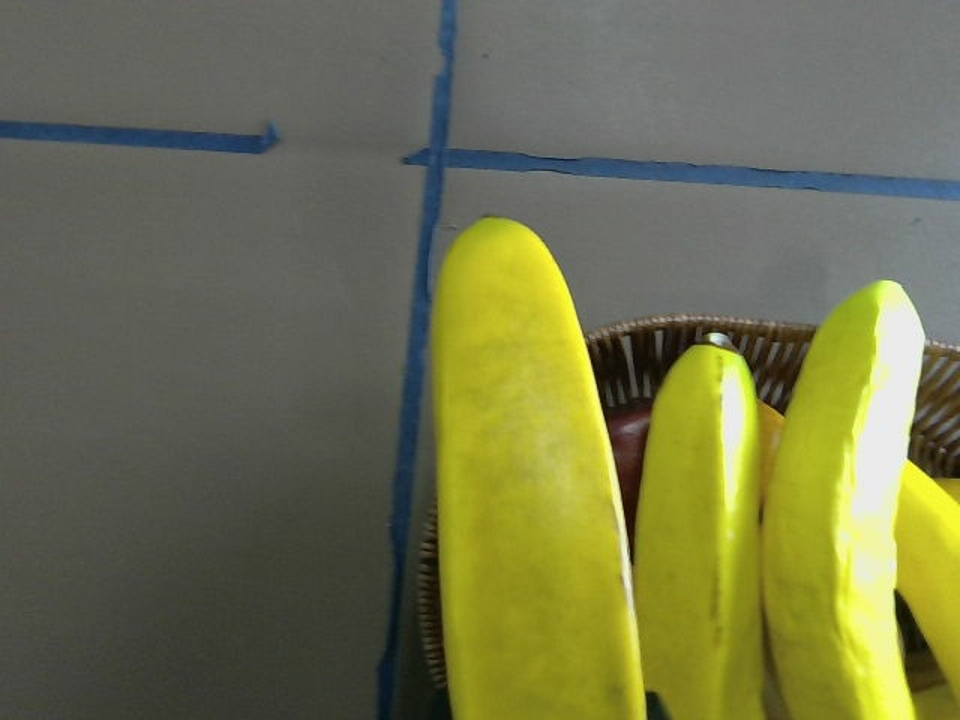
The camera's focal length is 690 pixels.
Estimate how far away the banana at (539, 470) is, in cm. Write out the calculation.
Actual size ≈ 3.5 cm
Edge pixels: (438, 480), (613, 463)
Apparent size = √((613 − 438)² + (480 − 463)²) = 176 px
Depth = focal length × actual size ÷ apparent size = 690 × 3.5 ÷ 176 = 13.7 cm
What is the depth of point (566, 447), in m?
0.134
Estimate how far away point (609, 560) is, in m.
0.127
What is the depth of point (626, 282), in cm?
35.0
